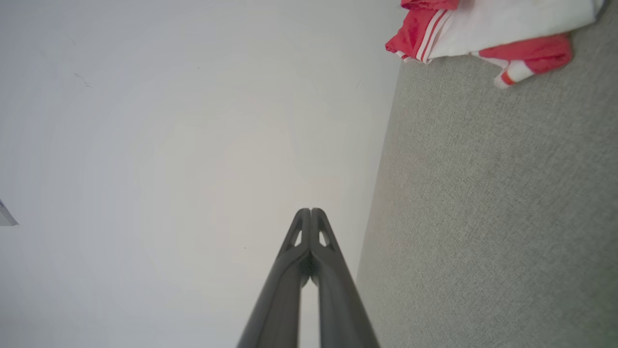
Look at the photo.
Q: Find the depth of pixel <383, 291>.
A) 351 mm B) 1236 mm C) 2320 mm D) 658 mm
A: A)
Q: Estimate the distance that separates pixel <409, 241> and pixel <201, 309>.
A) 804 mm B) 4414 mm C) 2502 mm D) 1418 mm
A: A)
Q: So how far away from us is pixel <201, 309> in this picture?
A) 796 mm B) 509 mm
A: A)
